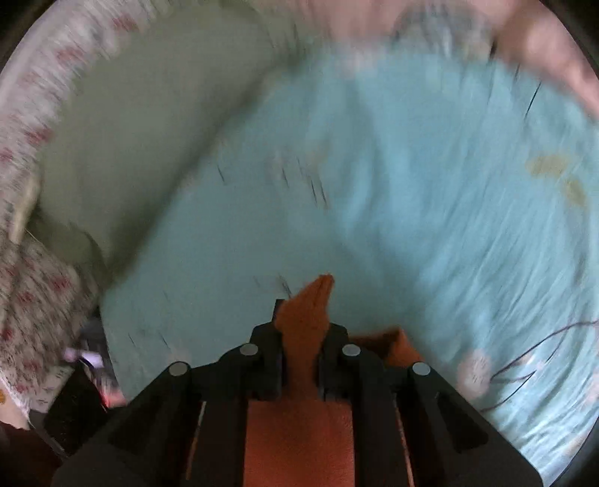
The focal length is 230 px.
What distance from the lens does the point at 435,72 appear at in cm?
14.0

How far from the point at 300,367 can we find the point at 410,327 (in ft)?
0.25

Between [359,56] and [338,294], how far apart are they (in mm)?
265

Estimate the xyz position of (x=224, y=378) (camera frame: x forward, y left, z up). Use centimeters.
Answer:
(6.6, 2.5, -4.5)

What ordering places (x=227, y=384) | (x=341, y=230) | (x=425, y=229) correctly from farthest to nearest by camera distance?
(x=341, y=230)
(x=425, y=229)
(x=227, y=384)

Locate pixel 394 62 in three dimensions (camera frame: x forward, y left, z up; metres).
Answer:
(0.166, -0.102, 0.192)

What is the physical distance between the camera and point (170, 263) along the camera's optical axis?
260 millimetres

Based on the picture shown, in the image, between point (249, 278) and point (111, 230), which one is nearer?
point (249, 278)

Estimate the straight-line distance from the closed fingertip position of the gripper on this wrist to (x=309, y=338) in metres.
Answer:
0.04

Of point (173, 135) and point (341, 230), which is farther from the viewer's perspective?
point (173, 135)

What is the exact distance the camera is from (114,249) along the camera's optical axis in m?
0.31

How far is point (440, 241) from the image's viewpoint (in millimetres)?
122

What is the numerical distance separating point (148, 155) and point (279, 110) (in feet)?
0.65

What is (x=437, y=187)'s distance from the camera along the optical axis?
0.13 metres

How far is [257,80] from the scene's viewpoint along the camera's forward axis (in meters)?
0.27

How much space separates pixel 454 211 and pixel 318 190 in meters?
0.11

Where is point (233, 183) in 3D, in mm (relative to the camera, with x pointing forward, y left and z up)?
(245, 72, 71)

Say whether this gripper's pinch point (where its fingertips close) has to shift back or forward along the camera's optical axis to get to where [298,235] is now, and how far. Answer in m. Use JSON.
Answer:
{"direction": "forward", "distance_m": 0.051}

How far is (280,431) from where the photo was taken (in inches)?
2.82

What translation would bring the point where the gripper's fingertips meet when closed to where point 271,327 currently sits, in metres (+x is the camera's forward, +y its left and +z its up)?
(-0.033, 0.013, 0.001)

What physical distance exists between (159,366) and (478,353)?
29.8cm

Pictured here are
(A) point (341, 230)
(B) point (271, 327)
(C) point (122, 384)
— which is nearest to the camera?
(B) point (271, 327)

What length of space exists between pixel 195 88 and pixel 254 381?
32.8 centimetres

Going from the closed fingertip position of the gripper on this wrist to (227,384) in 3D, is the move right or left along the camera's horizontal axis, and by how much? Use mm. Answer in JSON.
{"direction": "left", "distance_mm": 24}

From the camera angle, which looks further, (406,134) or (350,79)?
(350,79)

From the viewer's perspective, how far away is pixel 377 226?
0.485 feet

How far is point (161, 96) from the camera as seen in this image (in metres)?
0.23
